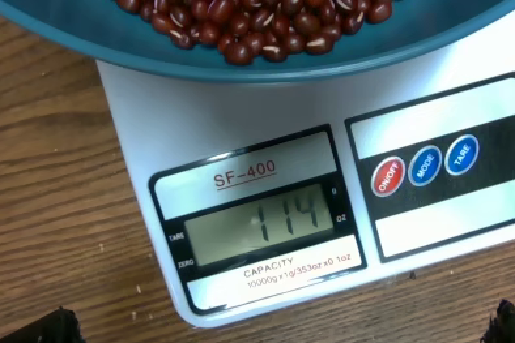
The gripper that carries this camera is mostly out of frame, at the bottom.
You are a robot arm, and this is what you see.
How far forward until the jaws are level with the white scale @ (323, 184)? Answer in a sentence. In the gripper's forward direction, the gap from the tips to the white scale @ (323, 184) measures 7.0 centimeters.
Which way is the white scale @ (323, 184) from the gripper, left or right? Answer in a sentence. Measured against the claw, the white scale @ (323, 184) lies right.
